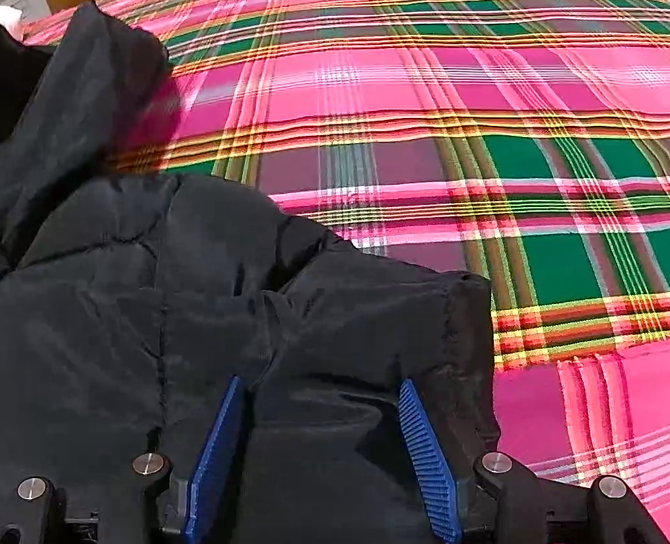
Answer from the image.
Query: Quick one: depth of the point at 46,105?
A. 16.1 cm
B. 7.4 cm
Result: A
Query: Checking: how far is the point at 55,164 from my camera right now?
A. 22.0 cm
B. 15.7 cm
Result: B
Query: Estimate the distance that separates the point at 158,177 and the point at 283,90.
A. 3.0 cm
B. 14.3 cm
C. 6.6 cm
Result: B
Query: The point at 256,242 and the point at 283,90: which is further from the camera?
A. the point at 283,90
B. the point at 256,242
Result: A
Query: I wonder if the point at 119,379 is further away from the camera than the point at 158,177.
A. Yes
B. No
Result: B
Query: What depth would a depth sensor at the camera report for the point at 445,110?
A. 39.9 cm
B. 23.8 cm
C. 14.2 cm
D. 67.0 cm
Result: B
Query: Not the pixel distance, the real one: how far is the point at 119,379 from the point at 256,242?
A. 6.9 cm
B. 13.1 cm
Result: A
